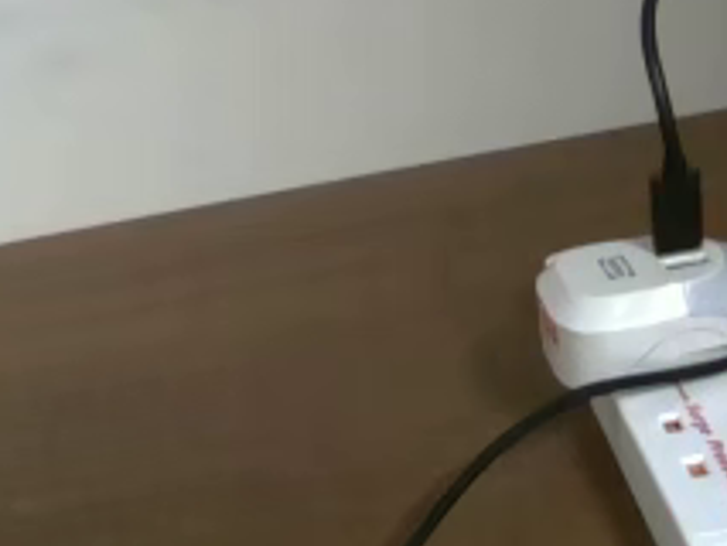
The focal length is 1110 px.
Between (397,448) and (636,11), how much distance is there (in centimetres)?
31.0

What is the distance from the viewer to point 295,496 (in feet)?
1.276

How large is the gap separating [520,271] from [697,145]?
151 millimetres

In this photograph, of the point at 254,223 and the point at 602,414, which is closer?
the point at 602,414

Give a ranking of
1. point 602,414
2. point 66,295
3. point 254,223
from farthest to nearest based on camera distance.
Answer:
point 254,223
point 66,295
point 602,414

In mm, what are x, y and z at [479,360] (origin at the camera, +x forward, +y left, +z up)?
(450, -44, -35)

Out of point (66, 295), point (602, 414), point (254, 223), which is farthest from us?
point (254, 223)

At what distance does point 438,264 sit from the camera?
1.717 feet

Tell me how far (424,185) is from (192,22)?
0.150 meters

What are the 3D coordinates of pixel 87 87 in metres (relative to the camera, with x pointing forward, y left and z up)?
(0.587, 0.150, 0.100)

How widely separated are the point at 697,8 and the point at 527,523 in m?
0.349

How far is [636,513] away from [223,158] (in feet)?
1.093

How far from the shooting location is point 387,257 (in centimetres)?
53.7

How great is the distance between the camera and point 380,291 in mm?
508

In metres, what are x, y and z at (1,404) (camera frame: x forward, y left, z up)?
(0.467, 0.158, -0.057)

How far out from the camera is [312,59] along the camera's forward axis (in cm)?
59.6

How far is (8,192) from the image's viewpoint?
0.609m

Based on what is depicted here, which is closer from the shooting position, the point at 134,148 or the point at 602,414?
the point at 602,414

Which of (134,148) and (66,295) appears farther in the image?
(134,148)

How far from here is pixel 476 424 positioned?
1.355ft

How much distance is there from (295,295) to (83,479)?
0.481 feet

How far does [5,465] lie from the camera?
0.427 metres

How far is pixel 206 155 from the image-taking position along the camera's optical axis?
2.011 feet
